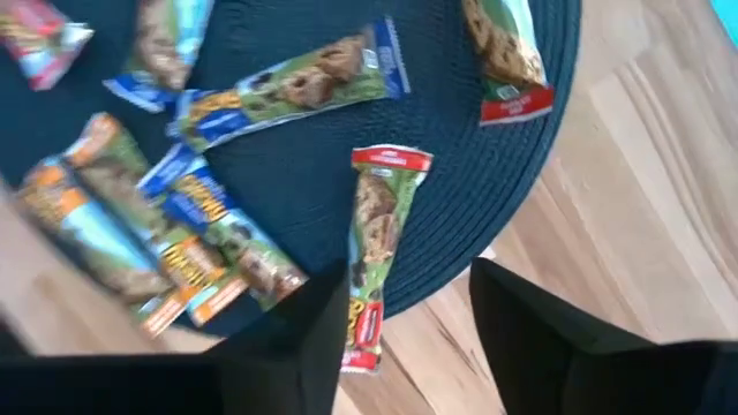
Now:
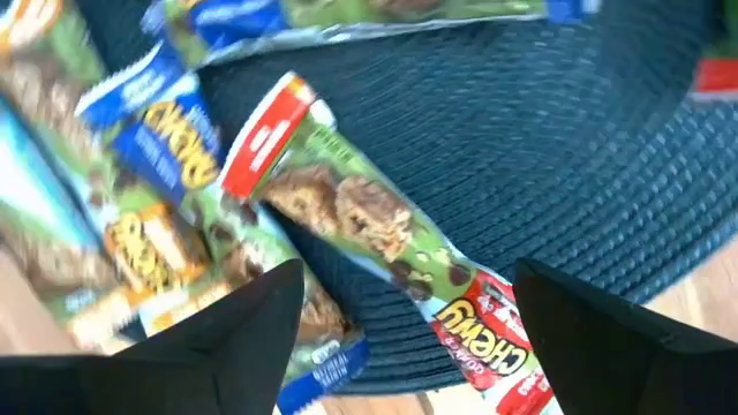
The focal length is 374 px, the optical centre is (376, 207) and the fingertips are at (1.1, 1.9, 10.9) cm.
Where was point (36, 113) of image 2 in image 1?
[111, 195]
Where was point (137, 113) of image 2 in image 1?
[172, 184]
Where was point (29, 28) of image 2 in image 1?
[99, 145]
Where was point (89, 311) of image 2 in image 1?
[156, 312]
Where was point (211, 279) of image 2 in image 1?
[231, 275]
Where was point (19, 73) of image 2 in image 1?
[97, 173]
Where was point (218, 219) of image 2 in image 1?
[229, 238]
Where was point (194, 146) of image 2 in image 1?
[209, 198]
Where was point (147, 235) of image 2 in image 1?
[187, 256]
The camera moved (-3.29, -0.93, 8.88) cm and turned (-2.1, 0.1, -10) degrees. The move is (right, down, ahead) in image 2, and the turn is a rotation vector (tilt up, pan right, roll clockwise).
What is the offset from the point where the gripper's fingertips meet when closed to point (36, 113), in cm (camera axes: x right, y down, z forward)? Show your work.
Same point in image 1: (111, 195)
Lens distortion: small
With the camera's turn undone = (111, 195) rotated by (2.1, -0.1, 10) degrees = (116, 135)
Parallax in x = 116 - 36 = 80 px
Pixels from centre = 116 - 376 = -260 px
Depth = (focal length · move right - pixels from centre · move ahead) / parallax = (374 · (-3.29) - (-260) · 8.88) / 80 = (-1230.46 - (-2308.8)) / 80 = 1078.34 / 80 = 13.5 cm
Right of the camera ≈ -12.5 cm
Down from the camera ≈ -3.4 cm
From the fingertips = (right, down, depth) - fingertips = (-12.5, -3.4, 13.5) - (1.1, 1.9, 10.9) = (-13.6, -5.3, 2.6) cm
If I closed now, would that point be between the fingertips? no
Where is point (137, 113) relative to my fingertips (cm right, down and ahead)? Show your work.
Same point in image 1: (172, 184)
Lens distortion: small
With the camera's turn undone = (172, 184) rotated by (2.1, -0.1, 10) degrees = (179, 135)
Parallax in x = 179 - 137 = 42 px
Pixels from centre = 179 - 376 = -197 px
Depth = (focal length · move right - pixels from centre · move ahead) / parallax = (374 · (-3.29) - (-197) · 8.88) / 42 = (-1230.46 - (-1749.36)) / 42 = 518.9 / 42 = 12.4 cm
Right of the camera = (x - centre x) · depth / focal length = (137 - 376) · 12.4 / 374 = -7.9 cm
Down from the camera = (y - centre y) · depth / focal length = (113 - 207) · 12.4 / 374 = -3.1 cm
From the fingertips = (right, down, depth) - fingertips = (-7.9, -3.1, 12.4) - (1.1, 1.9, 10.9) = (-9.0, -5.0, 1.5) cm
If I closed now, would that point be between the fingertips? no
